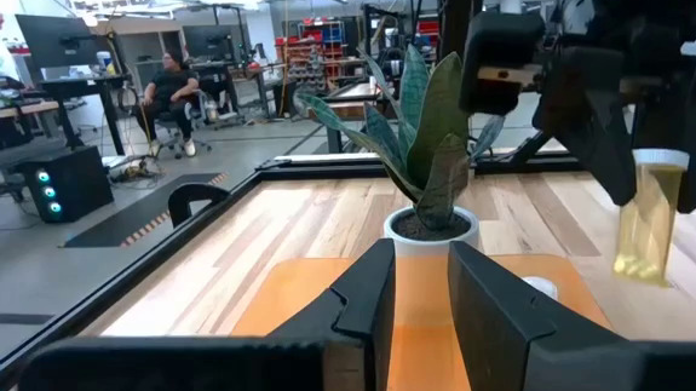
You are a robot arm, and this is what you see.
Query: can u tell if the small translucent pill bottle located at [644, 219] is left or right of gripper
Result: Right.
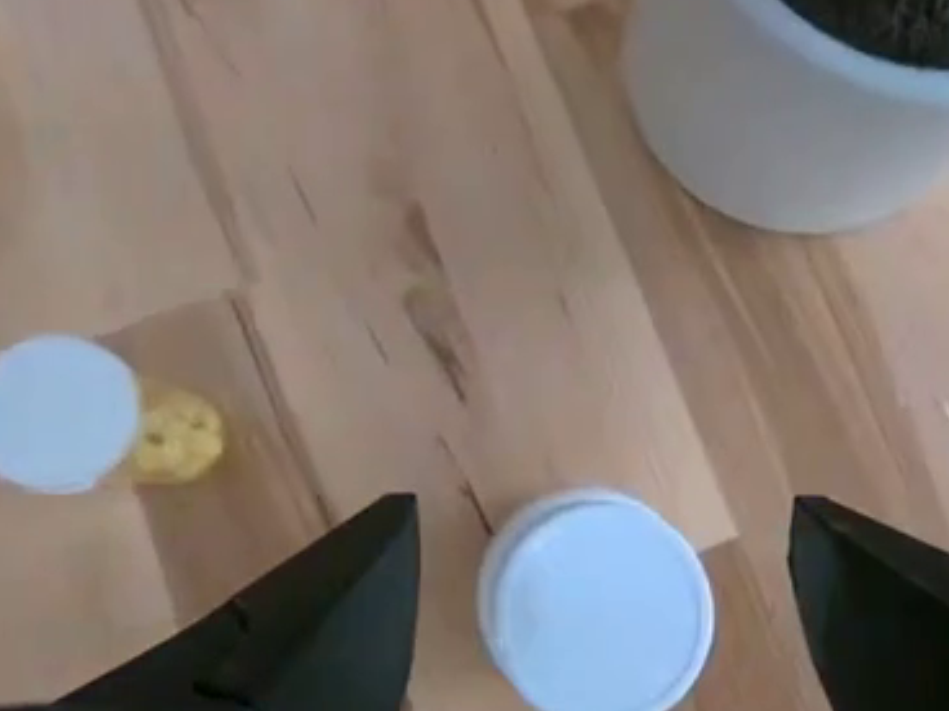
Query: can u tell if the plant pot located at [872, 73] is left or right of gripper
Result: Right.
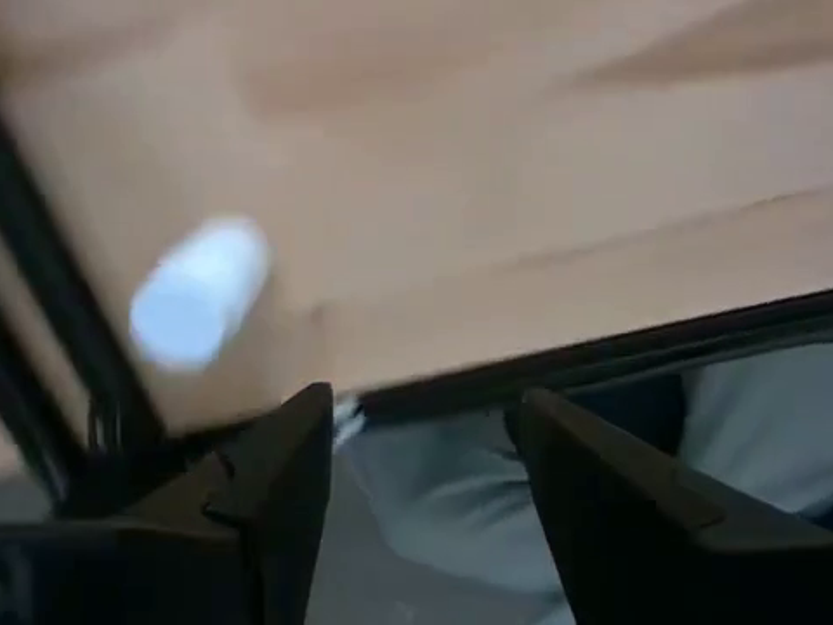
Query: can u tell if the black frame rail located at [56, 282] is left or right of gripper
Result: Left.
